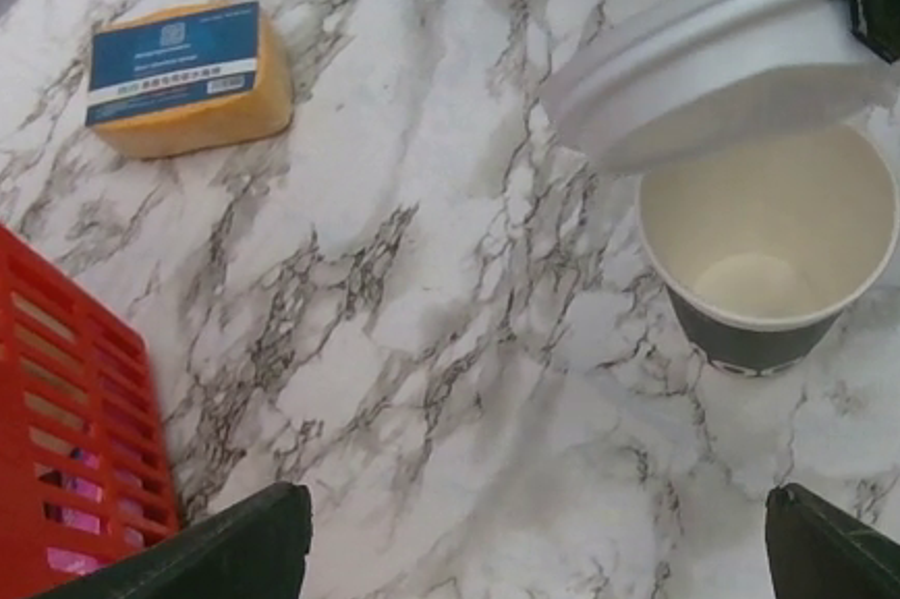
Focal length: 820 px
What's the approach distance from the fingertips to the red plastic basket at <36, 481>? Use a full sentence.
The gripper's remaining advance to be level with the red plastic basket at <36, 481> is 83 mm.

How far to go forward till I'm level with the white lid at <751, 52>? Use a full sentence.
The axial distance from the jaws to the white lid at <751, 52> is 70 mm.

How far forward until the jaws are level with the dark paper cup at <768, 233>? Use a full sentence.
For the fingertips to be even with the dark paper cup at <768, 233>, the arm must advance 219 mm.

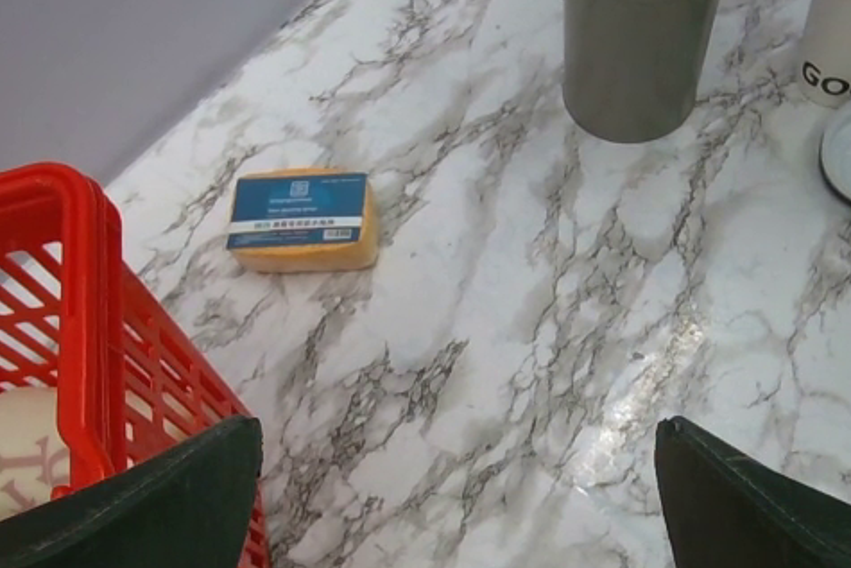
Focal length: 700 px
What's the approach distance from the fingertips to the red plastic basket at <8, 327>? Use a full sentence.
The gripper's remaining advance to be level with the red plastic basket at <8, 327> is 150 mm.

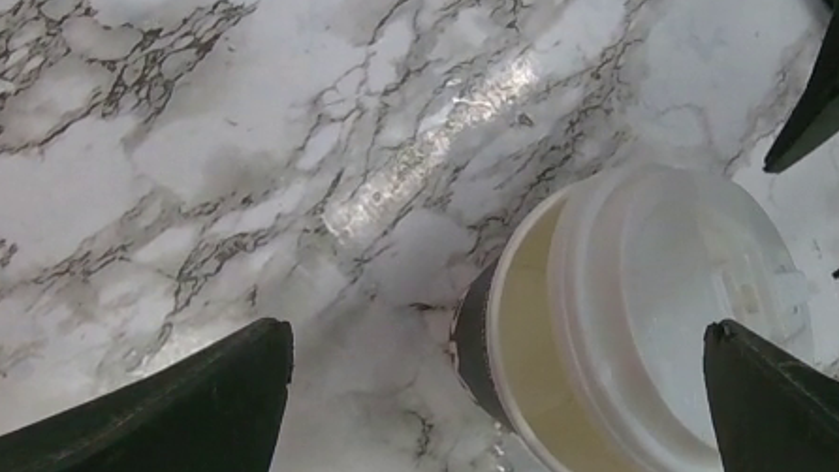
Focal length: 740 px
What's the approach distance from the fingertips to the round white plastic sip lid at <664, 252>? Use a full sentence.
The gripper's remaining advance to be level with the round white plastic sip lid at <664, 252> is 38 mm.

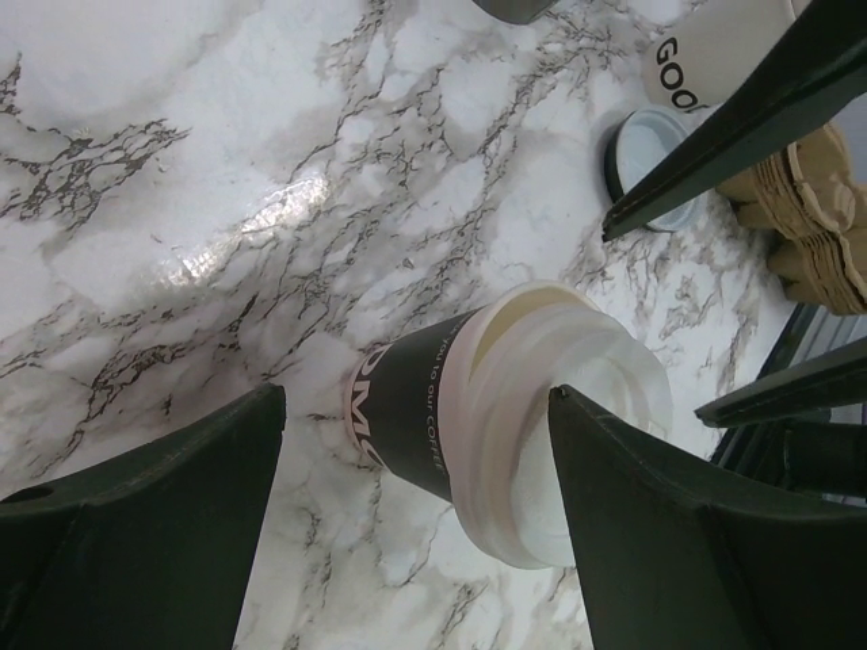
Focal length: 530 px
What's the approach distance from the fingertips to the cup at <447, 405>? Use a full sentence.
The gripper's remaining advance to be level with the cup at <447, 405> is 7 mm.

